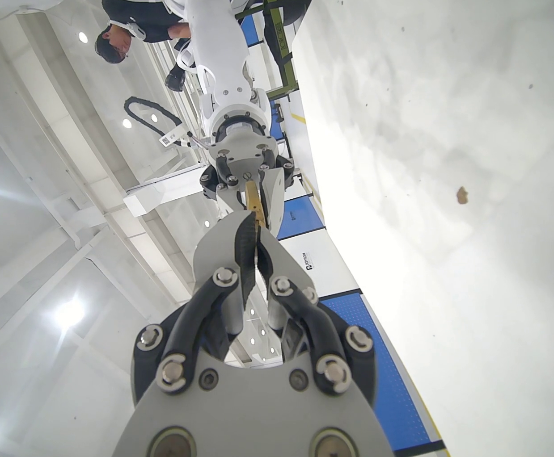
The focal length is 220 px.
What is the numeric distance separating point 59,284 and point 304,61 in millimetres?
3525

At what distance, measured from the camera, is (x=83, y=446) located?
2.112 metres

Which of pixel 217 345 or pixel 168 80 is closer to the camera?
pixel 217 345

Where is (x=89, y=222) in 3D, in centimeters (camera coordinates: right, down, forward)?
(-296.5, -9.5, 306.2)

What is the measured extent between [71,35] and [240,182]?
517.1cm

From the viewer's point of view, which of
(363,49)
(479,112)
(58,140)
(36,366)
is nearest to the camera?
(479,112)

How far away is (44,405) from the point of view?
73.65 inches

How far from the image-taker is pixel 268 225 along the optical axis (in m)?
0.159

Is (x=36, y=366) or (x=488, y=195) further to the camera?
(x=36, y=366)

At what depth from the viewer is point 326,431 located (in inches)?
2.00

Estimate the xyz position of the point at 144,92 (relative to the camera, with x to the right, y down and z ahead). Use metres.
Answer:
(-2.824, -2.925, 4.242)

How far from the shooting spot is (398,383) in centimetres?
177.6

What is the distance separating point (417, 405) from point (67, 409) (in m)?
3.722

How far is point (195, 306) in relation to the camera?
0.077 metres

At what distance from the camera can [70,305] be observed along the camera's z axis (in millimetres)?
2411

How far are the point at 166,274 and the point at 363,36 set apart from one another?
4557 mm

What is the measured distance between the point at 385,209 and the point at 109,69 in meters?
5.137

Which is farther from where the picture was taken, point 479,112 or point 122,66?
point 122,66

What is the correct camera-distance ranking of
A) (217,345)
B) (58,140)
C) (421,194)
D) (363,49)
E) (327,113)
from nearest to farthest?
(217,345) < (421,194) < (363,49) < (327,113) < (58,140)

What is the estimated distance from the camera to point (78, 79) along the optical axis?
3.023 meters

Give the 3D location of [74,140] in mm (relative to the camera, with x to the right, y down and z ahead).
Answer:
(-2982, -1303, 2782)

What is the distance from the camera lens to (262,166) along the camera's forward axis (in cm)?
17.8

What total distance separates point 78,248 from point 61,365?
1.501 metres
